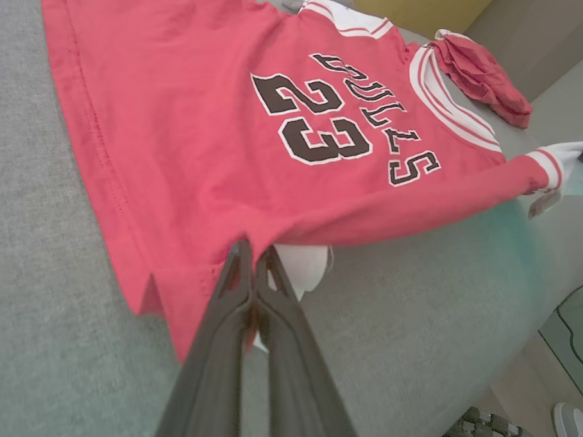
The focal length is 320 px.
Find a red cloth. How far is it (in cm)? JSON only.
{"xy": [466, 61], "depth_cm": 44.7}
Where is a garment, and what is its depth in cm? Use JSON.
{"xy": [269, 126], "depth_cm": 22.8}
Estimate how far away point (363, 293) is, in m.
0.20
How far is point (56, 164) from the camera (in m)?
0.16
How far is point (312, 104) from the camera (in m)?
0.26
